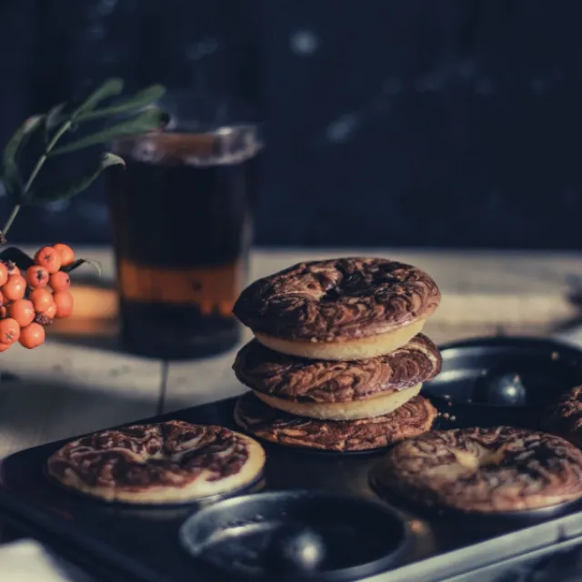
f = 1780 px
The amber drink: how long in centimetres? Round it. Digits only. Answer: 11
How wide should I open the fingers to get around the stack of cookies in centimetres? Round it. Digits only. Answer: 8
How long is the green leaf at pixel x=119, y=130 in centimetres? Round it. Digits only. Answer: 5
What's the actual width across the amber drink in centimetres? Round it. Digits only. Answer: 6
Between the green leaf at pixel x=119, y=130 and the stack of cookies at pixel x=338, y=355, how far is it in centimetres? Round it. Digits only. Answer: 16
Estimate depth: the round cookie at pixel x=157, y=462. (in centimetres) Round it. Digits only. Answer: 64
